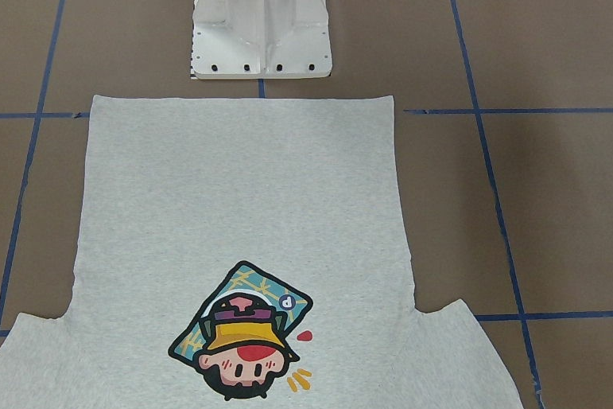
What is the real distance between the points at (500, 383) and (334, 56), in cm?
66.0
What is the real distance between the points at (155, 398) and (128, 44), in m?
0.678
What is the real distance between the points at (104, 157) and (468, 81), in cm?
68.9
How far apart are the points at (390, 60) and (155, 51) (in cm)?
45.4
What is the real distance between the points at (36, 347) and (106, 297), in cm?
12.0
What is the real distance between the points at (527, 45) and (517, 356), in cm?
64.2
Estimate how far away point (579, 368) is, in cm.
82.5
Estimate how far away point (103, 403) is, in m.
0.776
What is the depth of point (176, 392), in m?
0.782
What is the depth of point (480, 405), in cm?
79.1
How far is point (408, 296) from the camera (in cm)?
85.3
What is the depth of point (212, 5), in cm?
102.8
